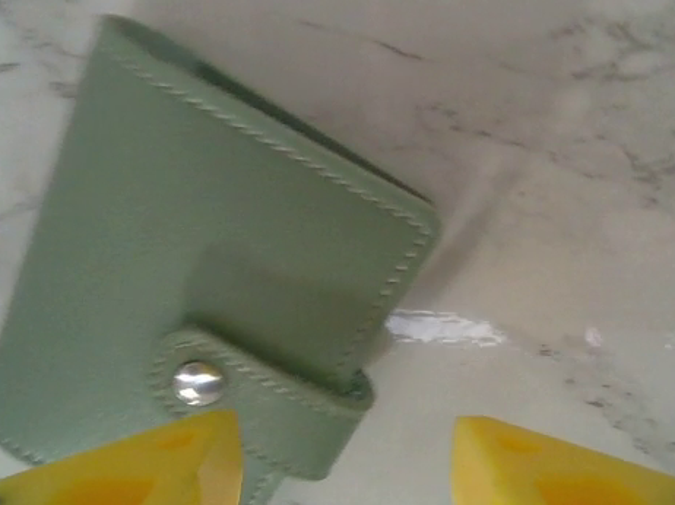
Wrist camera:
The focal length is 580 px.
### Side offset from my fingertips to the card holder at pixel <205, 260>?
In the left-right direction, the card holder at pixel <205, 260> is displaced from the claw by 27 millimetres to the left.

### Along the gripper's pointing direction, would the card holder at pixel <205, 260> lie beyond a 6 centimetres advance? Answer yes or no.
no

